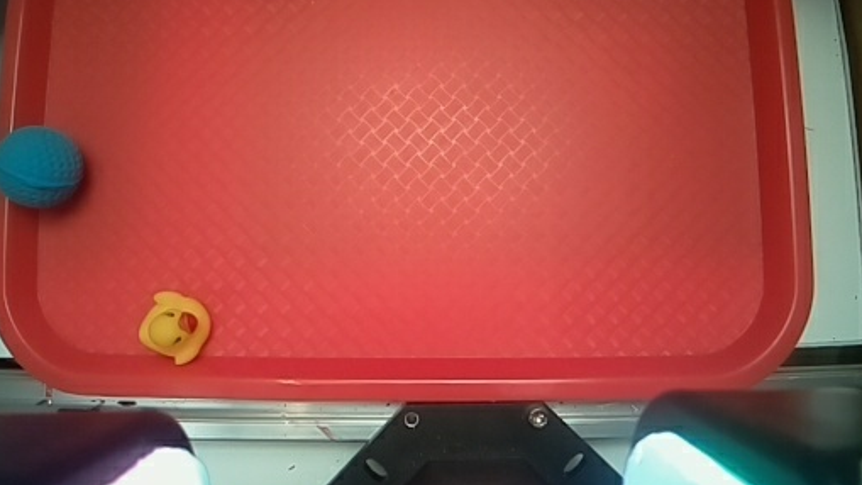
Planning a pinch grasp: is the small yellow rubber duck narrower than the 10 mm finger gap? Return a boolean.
false
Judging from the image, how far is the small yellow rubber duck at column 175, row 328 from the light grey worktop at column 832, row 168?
349 mm
